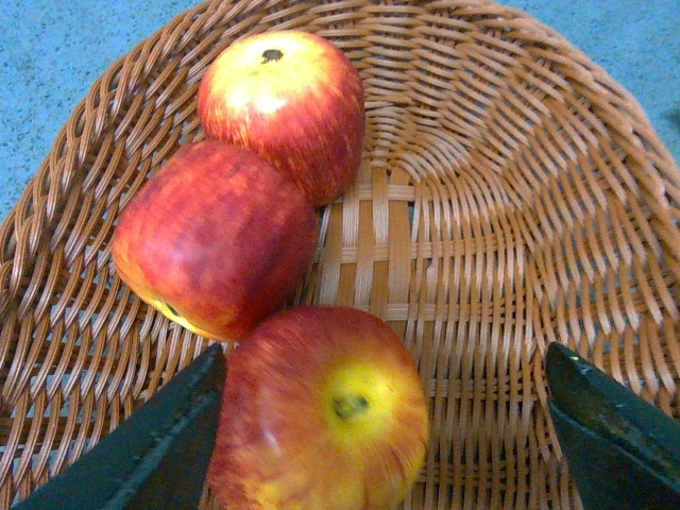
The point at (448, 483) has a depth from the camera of 16.7 centimeters.
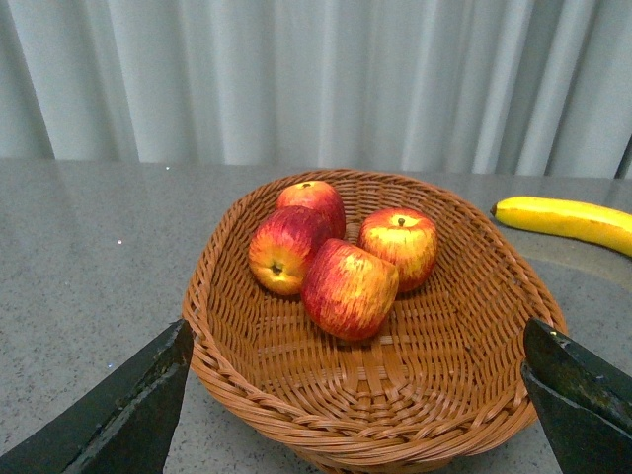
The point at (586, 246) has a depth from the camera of 44.9 centimeters.
